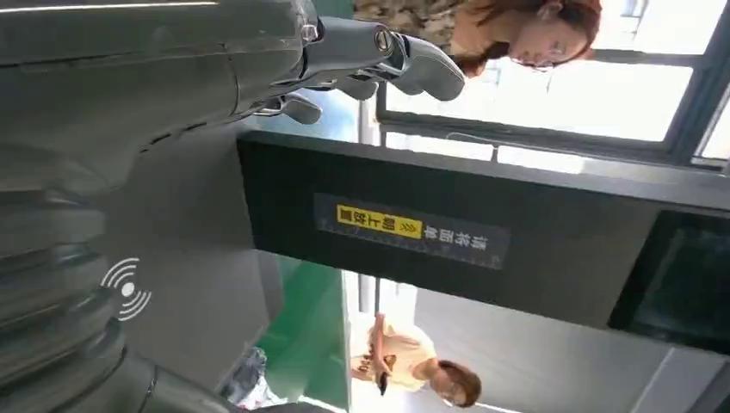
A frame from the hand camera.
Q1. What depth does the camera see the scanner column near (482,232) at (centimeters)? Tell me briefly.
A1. It's roughly 34.4 cm from the lens.

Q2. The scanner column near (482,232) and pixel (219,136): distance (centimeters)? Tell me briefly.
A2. 27.4 cm

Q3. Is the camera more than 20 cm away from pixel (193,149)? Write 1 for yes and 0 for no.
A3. 1

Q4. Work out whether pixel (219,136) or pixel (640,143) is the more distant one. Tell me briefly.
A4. Pixel (640,143) is the more distant one.

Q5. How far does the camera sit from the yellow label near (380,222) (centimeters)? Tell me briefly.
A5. Looks like 37.8 cm.

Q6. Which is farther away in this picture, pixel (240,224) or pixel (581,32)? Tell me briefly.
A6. My answer is pixel (581,32).

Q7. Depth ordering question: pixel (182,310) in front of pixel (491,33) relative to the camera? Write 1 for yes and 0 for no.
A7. 1

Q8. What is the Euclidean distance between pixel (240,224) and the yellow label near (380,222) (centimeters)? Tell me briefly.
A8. ~16.6 cm

